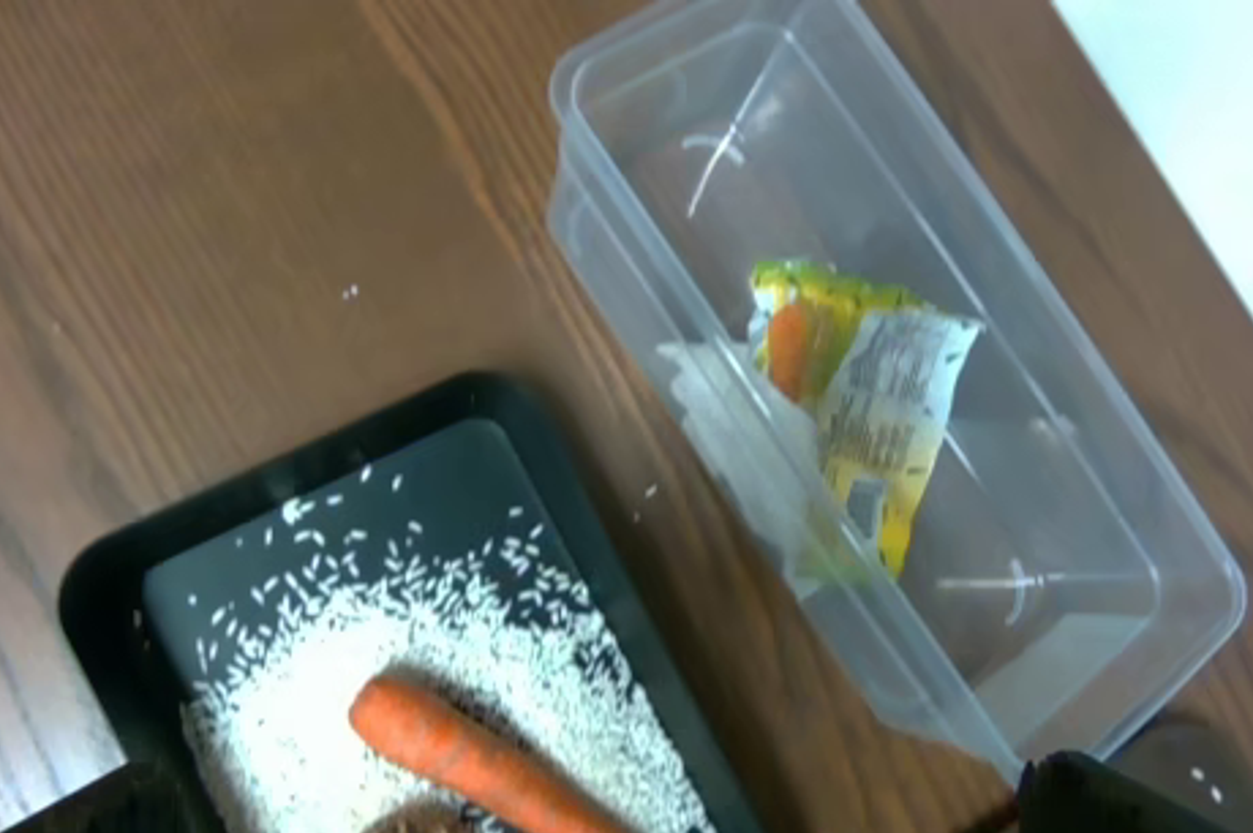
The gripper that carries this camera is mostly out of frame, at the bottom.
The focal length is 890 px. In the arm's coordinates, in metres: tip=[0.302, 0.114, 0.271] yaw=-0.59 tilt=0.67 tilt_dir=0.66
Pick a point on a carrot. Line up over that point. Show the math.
Carrot: at (409, 722)
Spot straight below the gripper: (434, 685)
Error right in the image ~ -0.010 m
Error up in the image ~ -0.012 m
Image right, in the arm's axes = (cos(yaw), sin(yaw)) = (cos(-0.59), sin(-0.59)) = (0.831, -0.556)
Image up, in the arm's axes = (-sin(yaw), cos(yaw)) = (0.556, 0.831)
Move = error right * image right + error up * image up = -0.010 * (0.831, -0.556) + (-0.012) * (0.556, 0.831) = (-0.015, -0.004) m
Goal = tip + move = (0.302, 0.114) + (-0.015, -0.004) = (0.287, 0.110) m
Distance to move = sqrt((-0.015)**2 + (-0.004)**2) = 0.016 m
Lined up before moving (within 0.02 m)? 0.016 < 0.02, so yes
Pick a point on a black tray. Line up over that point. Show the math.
Black tray: at (143, 679)
Spot straight below the gripper: (434, 685)
Error right in the image ~ -0.110 m
Error up in the image ~ 0.002 m
Image right, in the arm's axes = (cos(yaw), sin(yaw)) = (cos(-0.59), sin(-0.59)) = (0.831, -0.556)
Image up, in the arm's axes = (-sin(yaw), cos(yaw)) = (0.556, 0.831)
Move = error right * image right + error up * image up = -0.110 * (0.831, -0.556) + 0.002 * (0.556, 0.831) = (-0.090, 0.063) m
Goal = tip + move = (0.302, 0.114) + (-0.090, 0.063) = (0.212, 0.177) m
Distance to move = sqrt((-0.090)**2 + 0.063**2) = 0.110 m
Lined up before moving (within 0.02 m)? 0.110 >= 0.02, so no
